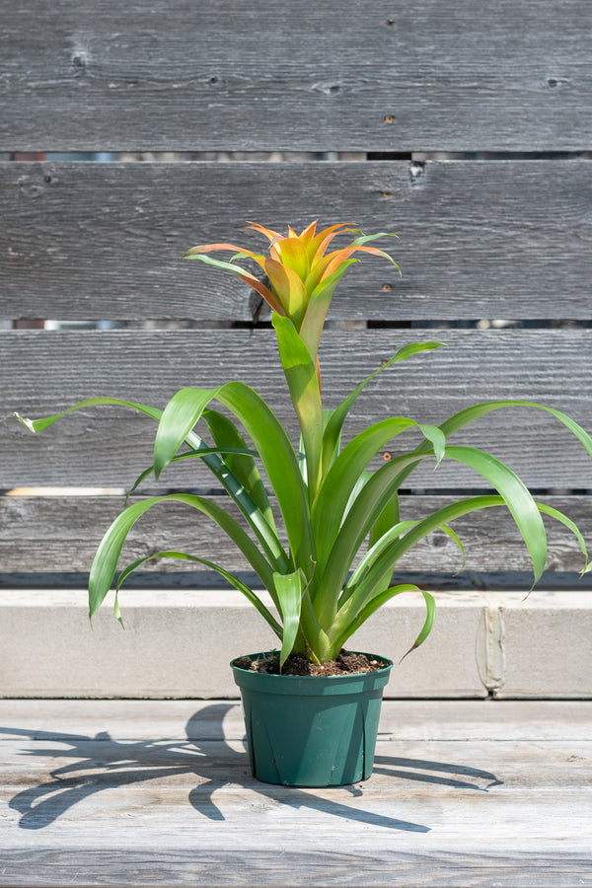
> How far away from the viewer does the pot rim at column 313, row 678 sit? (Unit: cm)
Maybe 113 cm.
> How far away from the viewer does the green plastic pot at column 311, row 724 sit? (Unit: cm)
Maybe 114 cm.
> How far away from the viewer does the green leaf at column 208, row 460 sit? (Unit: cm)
Maybe 122 cm.
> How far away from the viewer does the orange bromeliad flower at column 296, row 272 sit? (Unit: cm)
Maybe 116 cm.
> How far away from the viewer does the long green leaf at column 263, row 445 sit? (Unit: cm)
Maybe 115 cm.
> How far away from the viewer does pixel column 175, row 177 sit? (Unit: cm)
Maybe 156 cm.
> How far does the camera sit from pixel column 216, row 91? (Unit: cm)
About 156 cm.
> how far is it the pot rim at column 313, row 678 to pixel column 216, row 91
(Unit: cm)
Around 79 cm.
